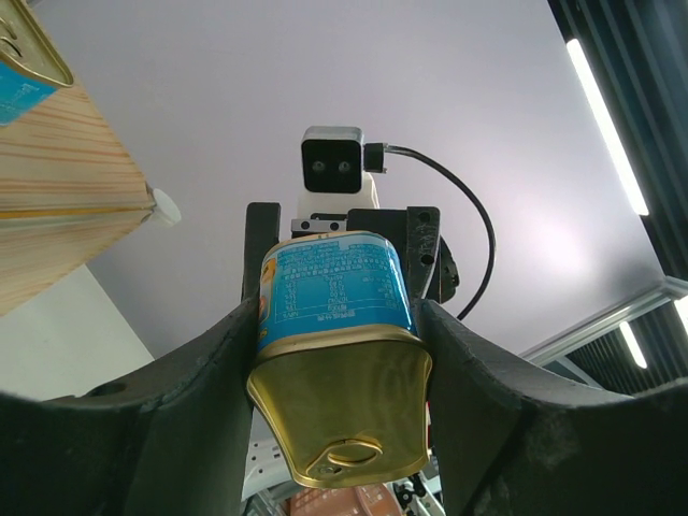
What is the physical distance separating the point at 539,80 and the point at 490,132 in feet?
0.411

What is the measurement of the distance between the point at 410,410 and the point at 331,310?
4.6cm

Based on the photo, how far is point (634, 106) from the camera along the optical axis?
2.213m

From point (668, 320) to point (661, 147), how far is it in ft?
5.587

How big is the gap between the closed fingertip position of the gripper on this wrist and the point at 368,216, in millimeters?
138

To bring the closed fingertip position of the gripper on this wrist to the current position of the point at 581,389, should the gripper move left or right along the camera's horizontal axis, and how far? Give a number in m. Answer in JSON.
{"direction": "right", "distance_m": 0.043}

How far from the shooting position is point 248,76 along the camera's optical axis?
734mm

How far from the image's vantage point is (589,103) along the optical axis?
762 mm

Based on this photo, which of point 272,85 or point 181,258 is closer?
point 272,85

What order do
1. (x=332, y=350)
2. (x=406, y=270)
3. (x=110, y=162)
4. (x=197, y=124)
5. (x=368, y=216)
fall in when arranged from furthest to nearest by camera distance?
(x=197, y=124) → (x=110, y=162) → (x=368, y=216) → (x=406, y=270) → (x=332, y=350)

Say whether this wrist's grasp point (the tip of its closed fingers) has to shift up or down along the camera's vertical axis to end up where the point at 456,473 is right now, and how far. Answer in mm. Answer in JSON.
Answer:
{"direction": "down", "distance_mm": 33}

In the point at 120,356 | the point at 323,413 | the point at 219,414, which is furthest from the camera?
the point at 120,356

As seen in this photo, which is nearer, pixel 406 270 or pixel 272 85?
pixel 406 270

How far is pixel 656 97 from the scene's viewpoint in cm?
206.9

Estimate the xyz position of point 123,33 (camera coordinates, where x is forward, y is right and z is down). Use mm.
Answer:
(714, -387, -388)

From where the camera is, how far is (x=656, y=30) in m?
1.904

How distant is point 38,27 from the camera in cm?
25.4

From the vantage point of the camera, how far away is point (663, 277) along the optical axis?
828 mm

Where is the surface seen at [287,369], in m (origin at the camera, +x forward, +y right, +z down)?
(0.117, -0.017, 0.031)

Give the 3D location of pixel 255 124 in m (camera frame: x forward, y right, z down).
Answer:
(0.750, -0.165, -0.242)

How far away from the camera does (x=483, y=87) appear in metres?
0.751

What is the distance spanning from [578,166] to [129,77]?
32.81 inches

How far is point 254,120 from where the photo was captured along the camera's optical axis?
29.46 inches

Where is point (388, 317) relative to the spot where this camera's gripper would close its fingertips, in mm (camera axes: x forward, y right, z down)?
(-30, 14, -2)

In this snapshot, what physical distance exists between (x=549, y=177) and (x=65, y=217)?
30.67 inches

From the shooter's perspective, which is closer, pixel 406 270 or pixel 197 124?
pixel 406 270

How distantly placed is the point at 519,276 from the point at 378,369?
2.539ft
